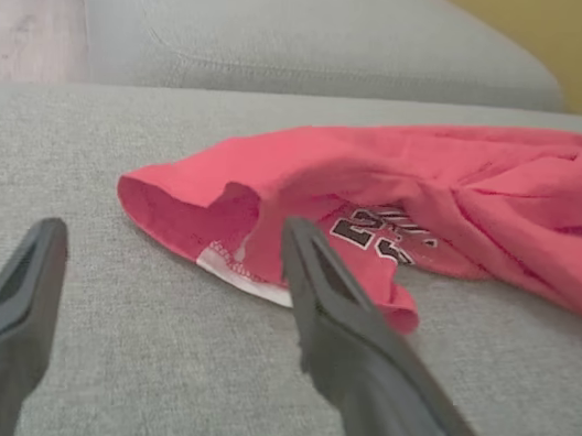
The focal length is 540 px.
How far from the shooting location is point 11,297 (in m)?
0.078

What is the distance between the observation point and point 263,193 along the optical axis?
19.3 cm

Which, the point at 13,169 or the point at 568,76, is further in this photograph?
the point at 568,76

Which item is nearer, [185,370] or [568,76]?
[185,370]

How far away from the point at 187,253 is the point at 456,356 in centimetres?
11.0

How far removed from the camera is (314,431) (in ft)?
0.597

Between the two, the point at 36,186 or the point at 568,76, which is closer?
the point at 36,186

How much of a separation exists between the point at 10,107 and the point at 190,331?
0.197 metres

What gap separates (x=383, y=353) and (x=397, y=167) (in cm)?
16.7

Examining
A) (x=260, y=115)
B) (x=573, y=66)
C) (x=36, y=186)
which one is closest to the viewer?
(x=36, y=186)

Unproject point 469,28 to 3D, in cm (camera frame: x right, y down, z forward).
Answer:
(23.8, -26.0, 78.5)

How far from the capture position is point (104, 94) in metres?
0.345

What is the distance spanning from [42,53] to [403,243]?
1.204m

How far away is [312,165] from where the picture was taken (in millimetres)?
210

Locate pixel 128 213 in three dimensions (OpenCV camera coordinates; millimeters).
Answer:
(-69, -2, 225)

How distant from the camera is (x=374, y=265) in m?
0.232

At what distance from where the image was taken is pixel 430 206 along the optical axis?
0.246m

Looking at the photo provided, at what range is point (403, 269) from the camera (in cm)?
25.6

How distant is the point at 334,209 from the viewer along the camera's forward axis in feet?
0.809

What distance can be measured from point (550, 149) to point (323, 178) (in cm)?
15.7

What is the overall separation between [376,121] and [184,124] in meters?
0.148

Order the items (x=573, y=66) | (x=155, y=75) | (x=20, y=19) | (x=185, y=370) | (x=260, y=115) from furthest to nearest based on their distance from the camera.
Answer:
(x=20, y=19) > (x=573, y=66) > (x=155, y=75) > (x=260, y=115) > (x=185, y=370)

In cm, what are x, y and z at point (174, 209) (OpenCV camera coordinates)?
(-4.8, -0.3, 21.9)
